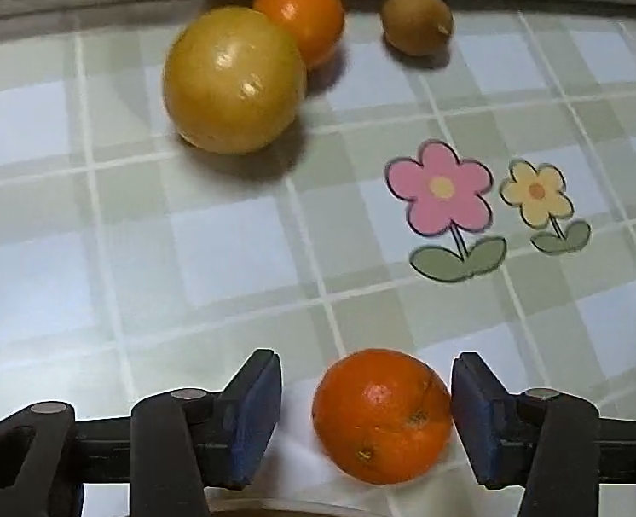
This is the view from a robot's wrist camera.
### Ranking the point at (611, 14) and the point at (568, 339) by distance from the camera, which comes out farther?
the point at (611, 14)

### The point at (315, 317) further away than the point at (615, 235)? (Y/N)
N

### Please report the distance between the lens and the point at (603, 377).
~203 millimetres

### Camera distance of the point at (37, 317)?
~175 millimetres

